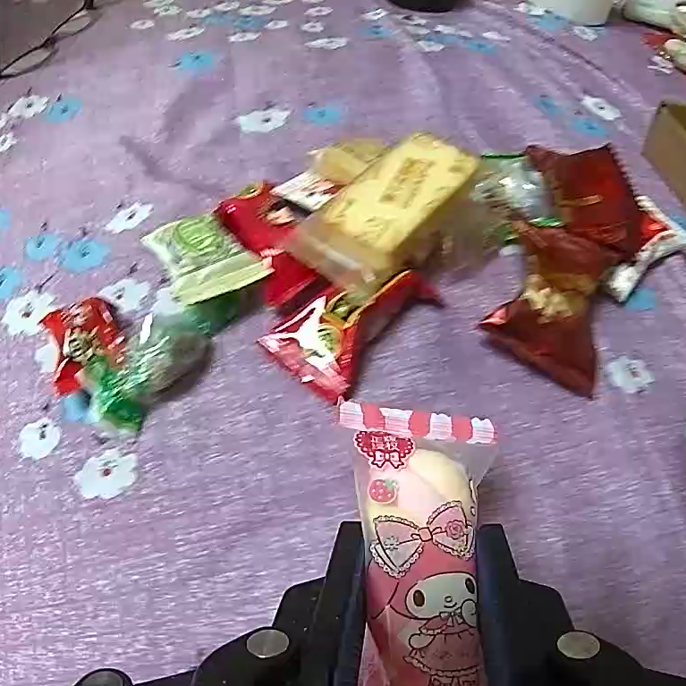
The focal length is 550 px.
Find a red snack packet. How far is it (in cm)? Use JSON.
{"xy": [318, 345], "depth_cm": 18.4}
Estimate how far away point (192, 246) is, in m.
0.183
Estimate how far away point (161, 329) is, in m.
0.166
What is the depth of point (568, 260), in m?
0.209
